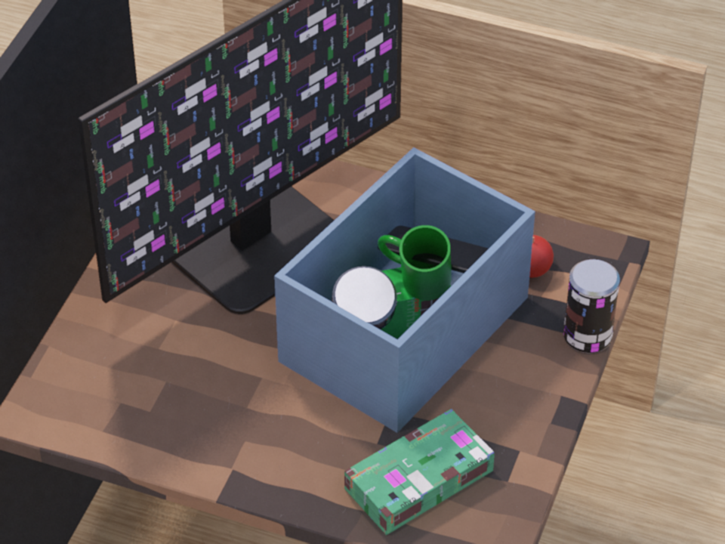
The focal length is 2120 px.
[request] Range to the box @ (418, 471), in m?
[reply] 2.68 m
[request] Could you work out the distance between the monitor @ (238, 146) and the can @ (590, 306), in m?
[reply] 0.51 m
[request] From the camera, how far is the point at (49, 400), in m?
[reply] 2.81 m
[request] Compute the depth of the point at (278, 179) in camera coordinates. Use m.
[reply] 2.92 m
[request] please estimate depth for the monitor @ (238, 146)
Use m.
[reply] 2.82 m
